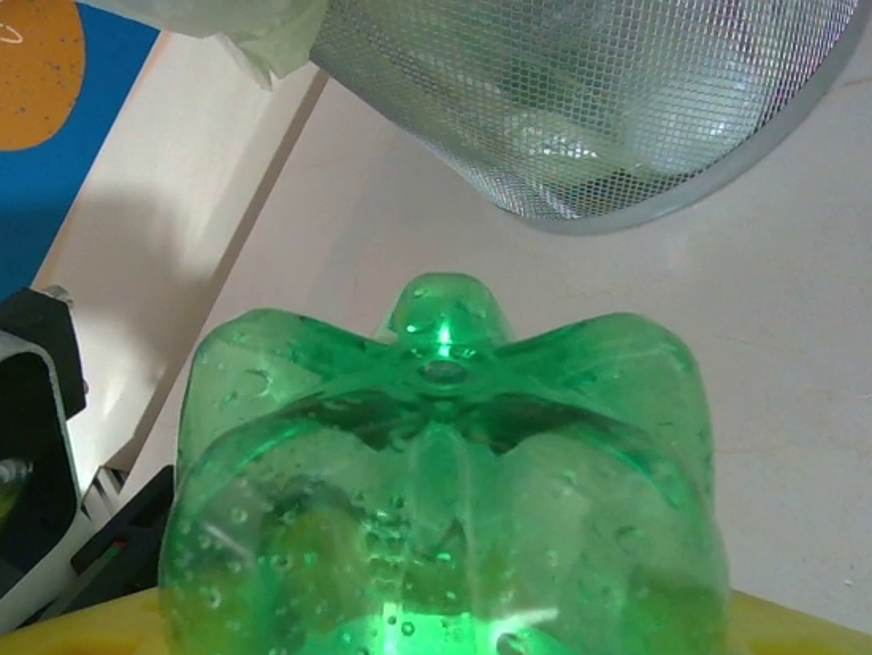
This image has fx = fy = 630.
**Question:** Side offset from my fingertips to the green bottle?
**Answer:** 1 centimeter to the right, more or less.

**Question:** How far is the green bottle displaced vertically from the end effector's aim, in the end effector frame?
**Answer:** Should be 3 centimeters up.

